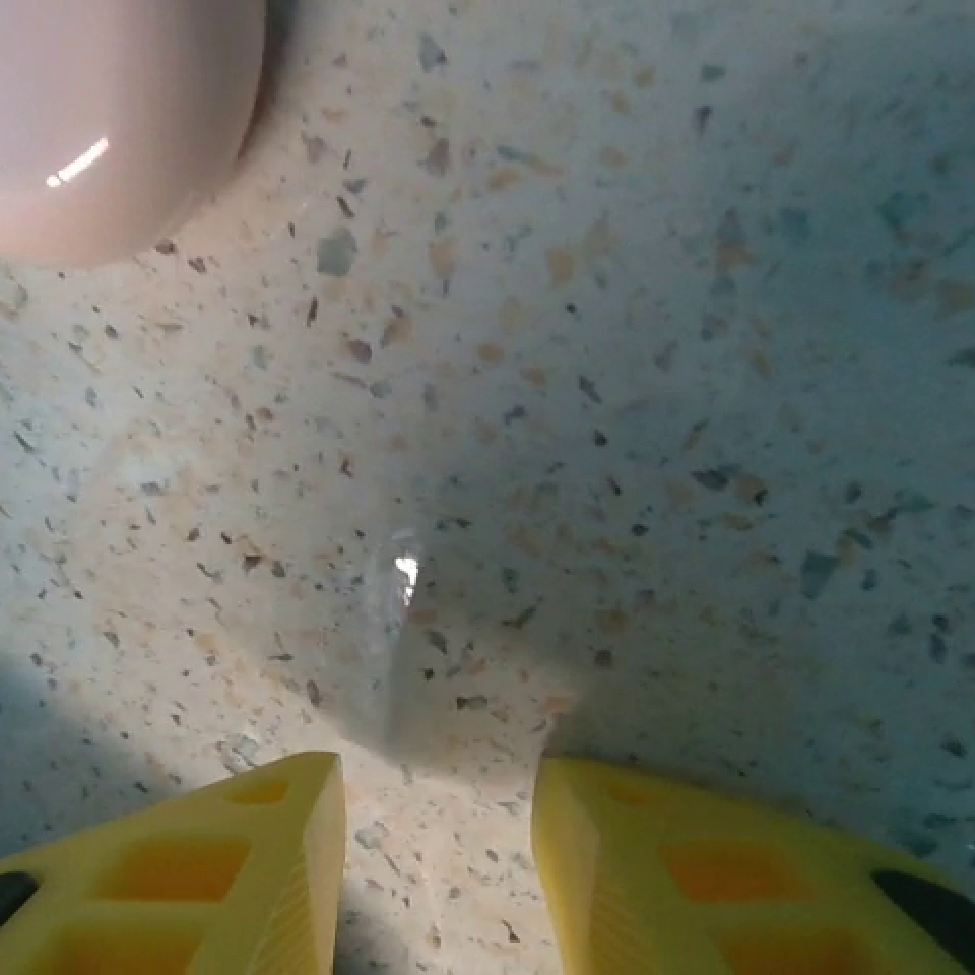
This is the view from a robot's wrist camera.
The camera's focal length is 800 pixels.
1. Does the hand's line of travel pass the pink case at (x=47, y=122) at a distance of 3.3 cm or less?
No.
2. Along the approach vector, what's the offset from the TCP to the pink case? Use a full sentence.
Projected onto the approach axis, the distance from the fingertips to the pink case comes to 0.5 cm.
